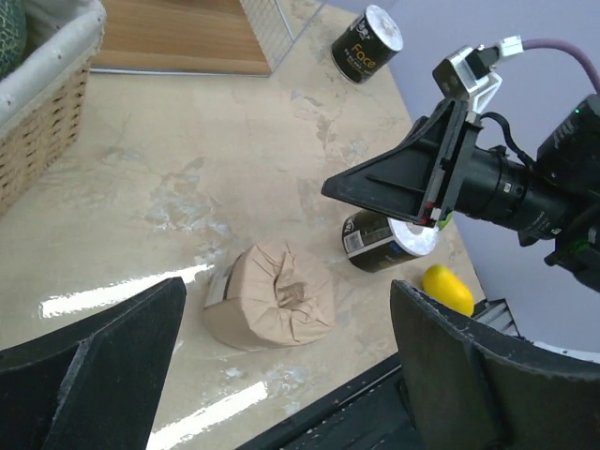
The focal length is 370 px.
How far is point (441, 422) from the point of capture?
0.309ft

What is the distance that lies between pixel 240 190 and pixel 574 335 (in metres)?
0.689

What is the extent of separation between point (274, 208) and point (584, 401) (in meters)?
0.478

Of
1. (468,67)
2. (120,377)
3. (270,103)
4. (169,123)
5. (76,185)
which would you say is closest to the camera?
(120,377)

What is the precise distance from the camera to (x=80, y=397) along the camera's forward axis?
0.256ft

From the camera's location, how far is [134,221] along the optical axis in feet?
1.308

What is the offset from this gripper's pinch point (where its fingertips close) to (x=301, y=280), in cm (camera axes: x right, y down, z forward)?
(0.4, 2.7, 20.8)

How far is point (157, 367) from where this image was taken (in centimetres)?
11.9

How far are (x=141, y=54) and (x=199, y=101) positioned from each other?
0.290 feet

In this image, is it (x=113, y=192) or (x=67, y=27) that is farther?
(x=113, y=192)

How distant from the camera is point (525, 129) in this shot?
70.8 centimetres

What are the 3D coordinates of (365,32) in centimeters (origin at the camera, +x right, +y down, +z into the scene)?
(10.8, -35.8, 66.3)

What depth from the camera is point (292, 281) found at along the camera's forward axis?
351mm

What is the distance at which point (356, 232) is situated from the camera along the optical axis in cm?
54.7

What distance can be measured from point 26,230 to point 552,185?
467 millimetres

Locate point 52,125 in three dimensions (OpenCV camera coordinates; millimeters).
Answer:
(-218, -88, 310)

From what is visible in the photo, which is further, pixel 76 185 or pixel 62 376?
pixel 76 185

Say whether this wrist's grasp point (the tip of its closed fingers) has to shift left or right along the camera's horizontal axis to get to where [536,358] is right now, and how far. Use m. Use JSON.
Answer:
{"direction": "right", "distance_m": 0.054}

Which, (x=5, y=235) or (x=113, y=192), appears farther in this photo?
(x=113, y=192)

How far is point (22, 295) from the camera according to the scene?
32.1 cm

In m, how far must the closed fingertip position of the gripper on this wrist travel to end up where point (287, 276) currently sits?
0.202

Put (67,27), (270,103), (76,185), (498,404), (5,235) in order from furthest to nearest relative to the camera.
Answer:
1. (270,103)
2. (76,185)
3. (5,235)
4. (67,27)
5. (498,404)

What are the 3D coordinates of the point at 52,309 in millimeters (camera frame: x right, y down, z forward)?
(-232, 75, 330)

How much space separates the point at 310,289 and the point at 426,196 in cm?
14.3

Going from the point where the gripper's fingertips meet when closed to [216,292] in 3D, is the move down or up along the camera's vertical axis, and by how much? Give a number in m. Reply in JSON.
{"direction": "down", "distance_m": 0.044}

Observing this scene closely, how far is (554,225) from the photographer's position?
30.4 cm

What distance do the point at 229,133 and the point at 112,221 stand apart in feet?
0.672
